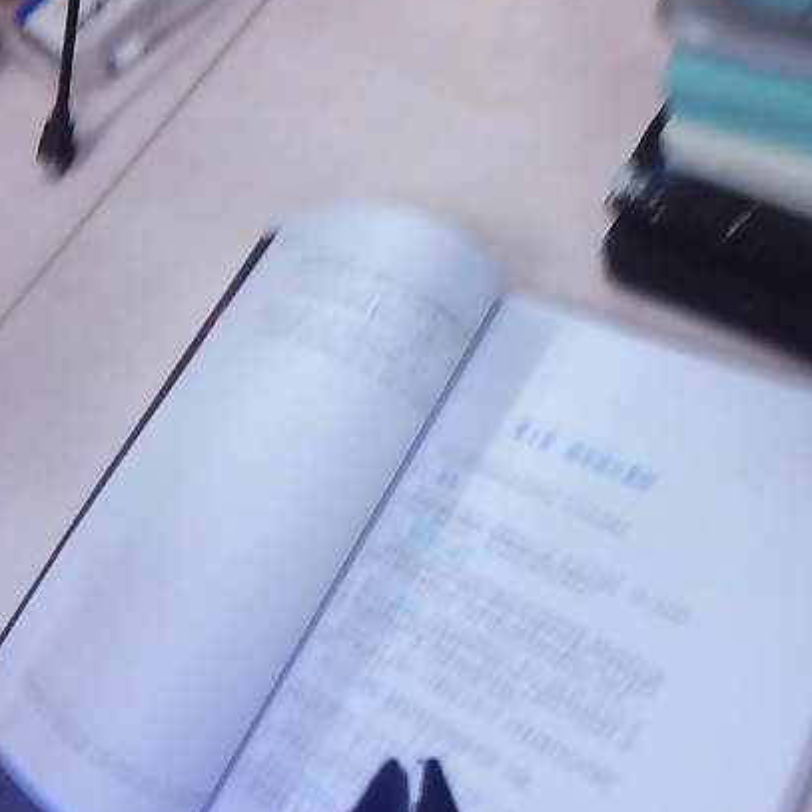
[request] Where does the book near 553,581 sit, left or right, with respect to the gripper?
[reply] right
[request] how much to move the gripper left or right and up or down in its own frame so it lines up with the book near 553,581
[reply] right: 2.3cm / down: 14.8cm
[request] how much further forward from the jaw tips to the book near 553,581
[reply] about 19.5cm
